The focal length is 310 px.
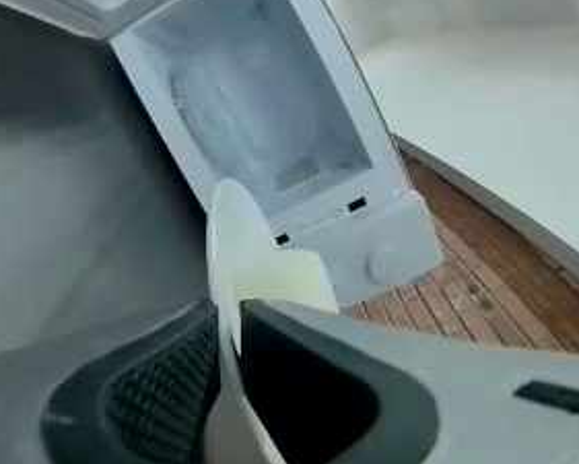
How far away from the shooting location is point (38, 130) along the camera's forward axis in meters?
0.17

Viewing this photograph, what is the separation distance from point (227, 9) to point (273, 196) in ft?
1.06

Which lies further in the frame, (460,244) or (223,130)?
(460,244)

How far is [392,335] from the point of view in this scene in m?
0.09

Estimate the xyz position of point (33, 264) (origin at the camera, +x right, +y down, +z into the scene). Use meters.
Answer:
(-0.145, 0.028, 0.147)

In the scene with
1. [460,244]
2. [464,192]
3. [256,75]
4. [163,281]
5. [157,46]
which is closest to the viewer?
[163,281]

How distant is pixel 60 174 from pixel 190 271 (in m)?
0.18

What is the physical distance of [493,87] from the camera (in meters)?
1.54

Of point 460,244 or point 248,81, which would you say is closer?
point 248,81

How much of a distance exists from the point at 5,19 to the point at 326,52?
316mm

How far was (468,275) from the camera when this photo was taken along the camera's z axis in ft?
3.26

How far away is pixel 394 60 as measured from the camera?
3.08m

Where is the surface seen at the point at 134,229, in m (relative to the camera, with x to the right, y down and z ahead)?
(-0.136, 0.003, 0.258)

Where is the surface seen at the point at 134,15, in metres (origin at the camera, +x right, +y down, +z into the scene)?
(-0.164, -0.232, 0.255)

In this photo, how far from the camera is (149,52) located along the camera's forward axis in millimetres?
314

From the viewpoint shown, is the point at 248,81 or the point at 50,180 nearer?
the point at 50,180

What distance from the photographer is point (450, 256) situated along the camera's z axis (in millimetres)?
1084

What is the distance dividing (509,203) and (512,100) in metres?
0.79

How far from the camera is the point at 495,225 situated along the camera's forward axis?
1.07 meters

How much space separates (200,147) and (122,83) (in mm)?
133

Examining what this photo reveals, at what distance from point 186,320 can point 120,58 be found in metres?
0.34

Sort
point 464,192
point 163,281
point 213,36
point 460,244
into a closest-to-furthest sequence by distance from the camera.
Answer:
point 163,281 → point 213,36 → point 460,244 → point 464,192

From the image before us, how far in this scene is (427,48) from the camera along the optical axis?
113.49 inches
